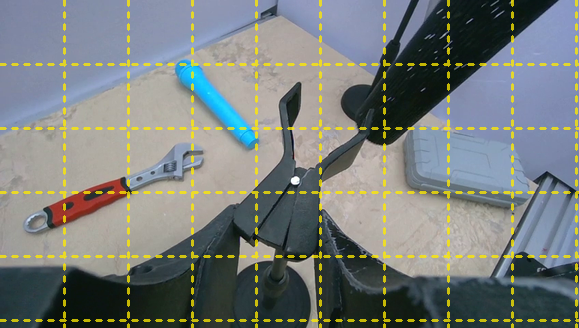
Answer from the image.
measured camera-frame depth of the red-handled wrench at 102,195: 16.7 inches
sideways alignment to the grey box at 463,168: right: 11.5 inches
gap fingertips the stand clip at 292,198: 0.7 inches
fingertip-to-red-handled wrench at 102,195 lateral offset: left: 10.7 inches
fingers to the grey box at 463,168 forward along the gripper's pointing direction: 9.5 inches
